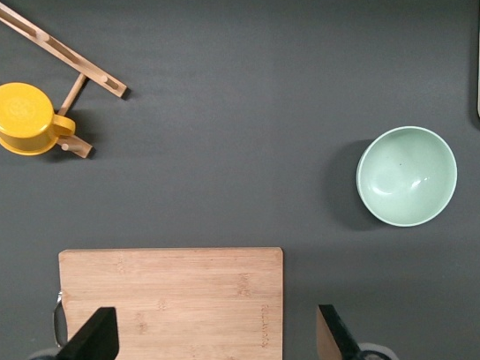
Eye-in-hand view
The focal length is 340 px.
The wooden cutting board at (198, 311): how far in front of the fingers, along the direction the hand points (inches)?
13.3 inches forward.

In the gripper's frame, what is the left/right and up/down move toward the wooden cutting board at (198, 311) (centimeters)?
The gripper should go 5.2 centimeters left and 13.8 centimeters down.

